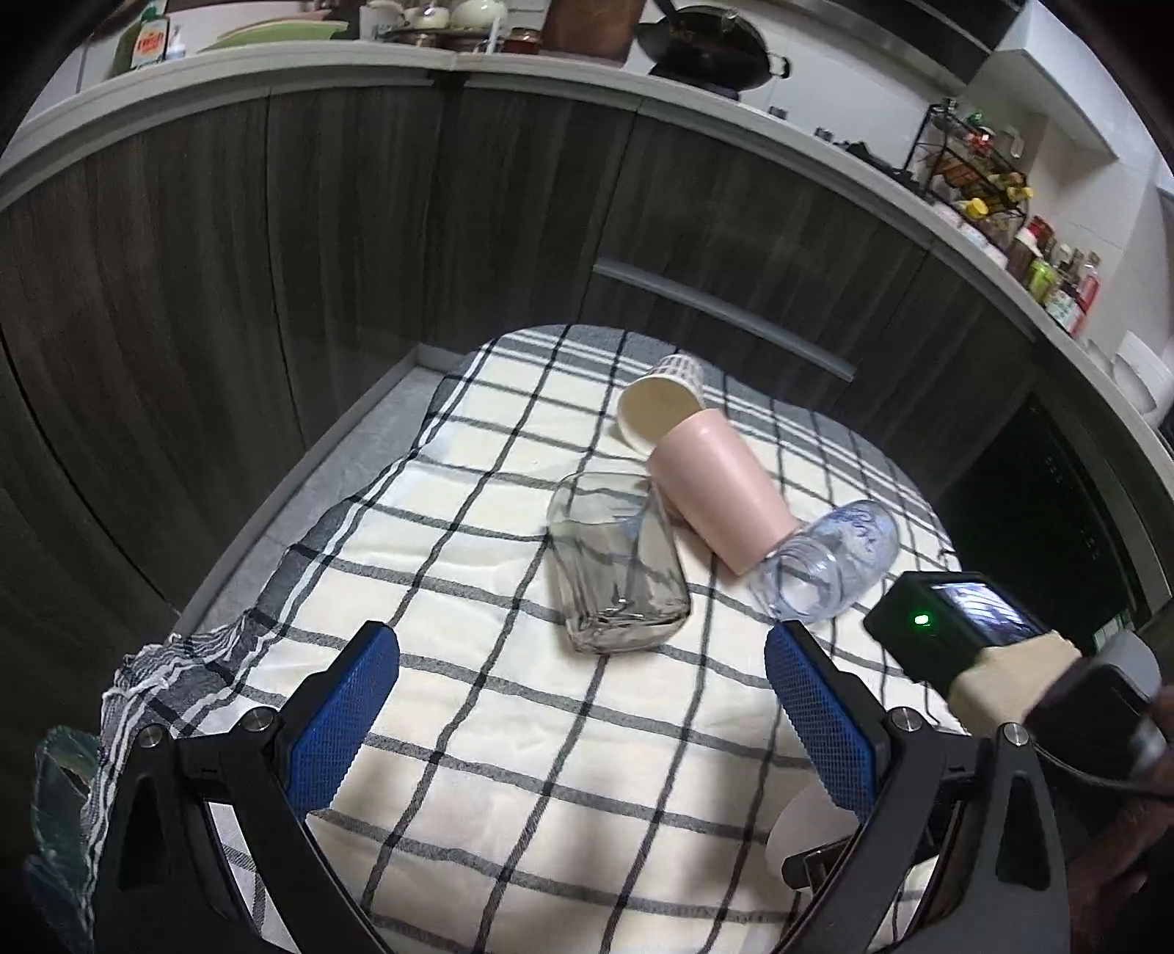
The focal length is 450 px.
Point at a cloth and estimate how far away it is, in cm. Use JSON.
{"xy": [532, 796], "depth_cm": 19.2}
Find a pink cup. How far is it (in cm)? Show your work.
Pixel: (703, 465)
Endpoints: (672, 428), (771, 550)
Apparent size = sqrt((771 - 672)**2 + (550 - 428)**2) = 157 px
Actual size ~ 10.8 cm
Depth = focal length * actual size / apparent size = 450 * 10.8 / 157 = 31.0 cm
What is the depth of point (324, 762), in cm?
6.5
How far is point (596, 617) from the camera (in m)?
0.221
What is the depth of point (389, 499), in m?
0.289
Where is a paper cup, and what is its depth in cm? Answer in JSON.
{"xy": [666, 395], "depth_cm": 34.5}
